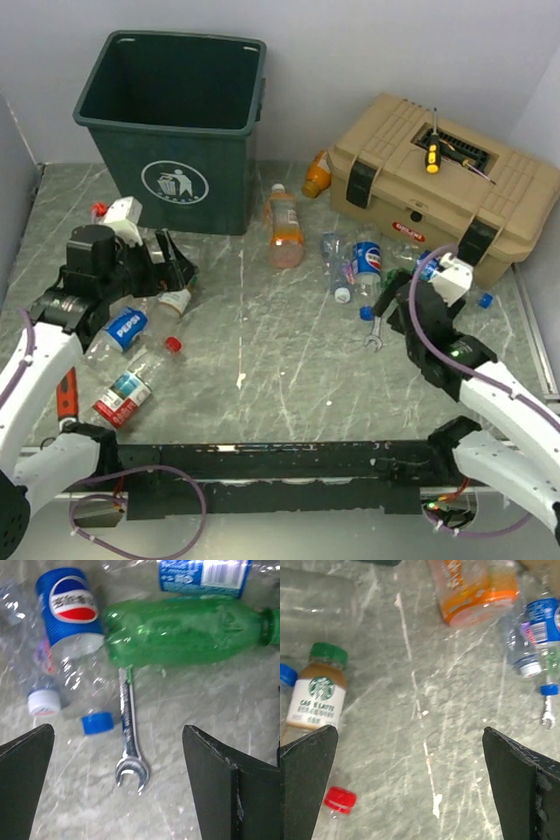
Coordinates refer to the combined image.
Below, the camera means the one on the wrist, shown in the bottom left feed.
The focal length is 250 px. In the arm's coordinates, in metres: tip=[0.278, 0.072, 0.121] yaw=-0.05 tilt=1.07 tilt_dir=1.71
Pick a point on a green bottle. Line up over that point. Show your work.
Green bottle: pixel (191, 630)
Spot straight below the gripper: (159, 735)
Gap right in the picture ≈ 0.040 m
Gap up in the picture ≈ 0.084 m
Picture right, in the arm's axes = (cos(yaw), sin(yaw)) = (cos(-0.05), sin(-0.05)) = (0.999, -0.050)
Picture up, in the arm's axes = (-sin(yaw), cos(yaw)) = (0.050, 0.999)
Move = gap right × picture right + gap up × picture up = 0.040 × (0.999, -0.050) + 0.084 × (0.050, 0.999) = (0.044, 0.082) m
New position = tip + move = (0.278, 0.072) + (0.044, 0.082) = (0.322, 0.154) m
Length of the move = √(0.044² + 0.082²) = 0.093 m
Lined up already (within 0.02 m)? 0.093 ≥ 0.02, so no
